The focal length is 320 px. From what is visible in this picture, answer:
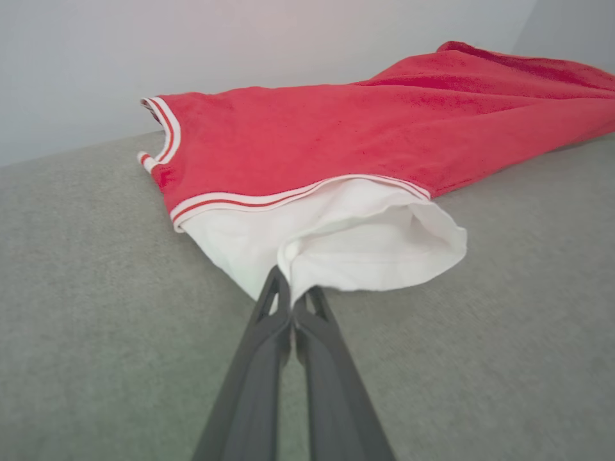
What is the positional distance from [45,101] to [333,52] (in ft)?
1.230

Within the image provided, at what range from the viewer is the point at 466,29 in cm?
52.1

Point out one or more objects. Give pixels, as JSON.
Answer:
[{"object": "white sleeve", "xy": [336, 237]}]

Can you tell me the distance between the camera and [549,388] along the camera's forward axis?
0.153 metres

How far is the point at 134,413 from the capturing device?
0.455ft

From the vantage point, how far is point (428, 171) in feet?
0.735

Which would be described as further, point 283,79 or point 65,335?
point 283,79

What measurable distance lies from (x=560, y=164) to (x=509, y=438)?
0.679 feet

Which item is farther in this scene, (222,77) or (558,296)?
(222,77)

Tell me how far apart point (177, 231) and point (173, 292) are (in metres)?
0.040

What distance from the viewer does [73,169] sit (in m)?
0.237

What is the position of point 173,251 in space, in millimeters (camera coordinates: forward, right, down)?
(188, -82, 13)

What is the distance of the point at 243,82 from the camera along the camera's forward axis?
42.3 centimetres

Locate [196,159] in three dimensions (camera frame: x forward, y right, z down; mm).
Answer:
(221, -80, -51)

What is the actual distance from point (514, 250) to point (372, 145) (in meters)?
0.117

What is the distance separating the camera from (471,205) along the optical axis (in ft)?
0.705

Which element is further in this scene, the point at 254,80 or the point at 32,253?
the point at 254,80

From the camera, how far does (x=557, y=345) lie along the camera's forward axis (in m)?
0.164
